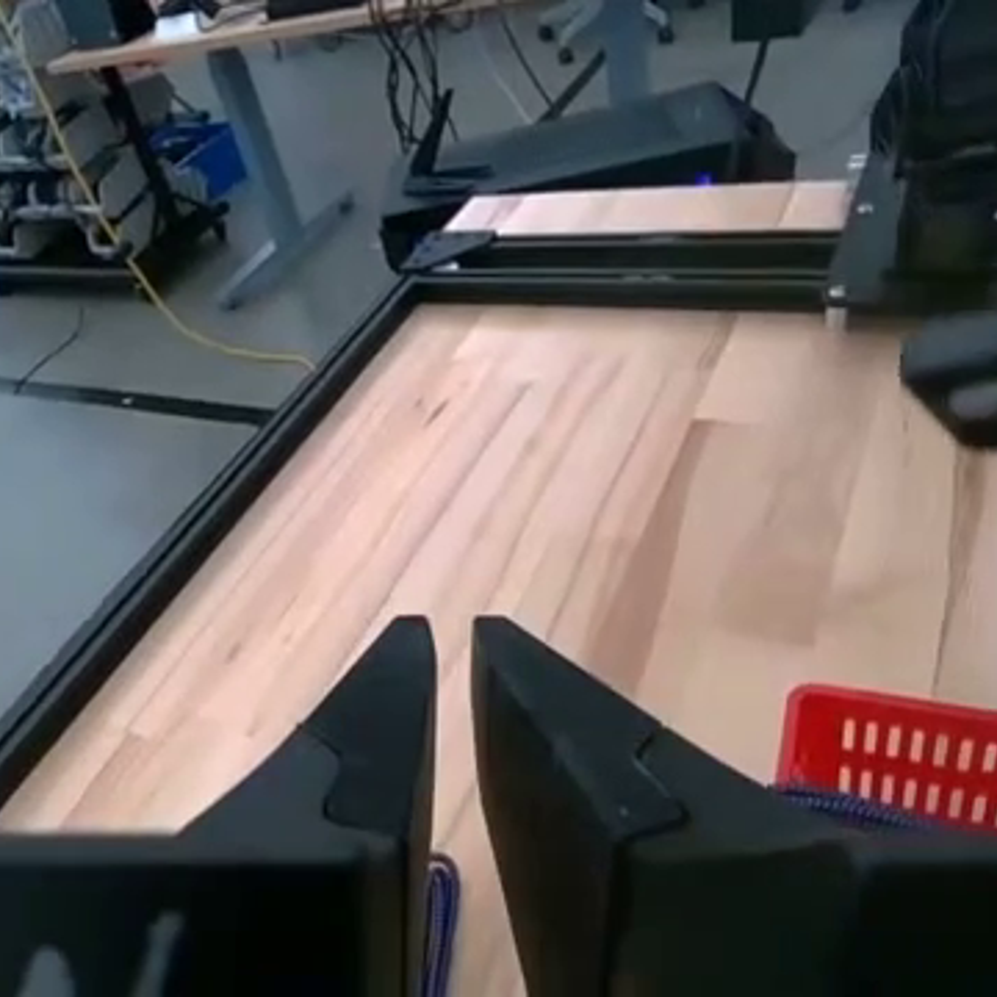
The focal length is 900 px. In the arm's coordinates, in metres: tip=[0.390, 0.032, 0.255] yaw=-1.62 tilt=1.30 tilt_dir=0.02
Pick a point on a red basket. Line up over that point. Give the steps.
Red basket: at (992, 771)
Where the gripper would land: below the picture
Error right in the picture ≈ 0.152 m
Error up in the picture ≈ 0.111 m
Picture right, in the arm's axes = (cos(yaw), sin(yaw)) = (cos(-1.62), sin(-1.62)) = (-0.049, -0.999)
Picture up, in the arm's axes = (-sin(yaw), cos(yaw)) = (0.999, -0.049)
Move = error right × picture right + error up × picture up = 0.152 × (-0.049, -0.999) + 0.111 × (0.999, -0.049) = (0.103, -0.157) m
Target = tip + move = (0.390, 0.032) + (0.103, -0.157) = (0.493, -0.125) m
Length of the move = √(0.103² + (-0.157)²) = 0.188 m
Already lined up (within 0.02 m)? 0.188 ≥ 0.02, so no
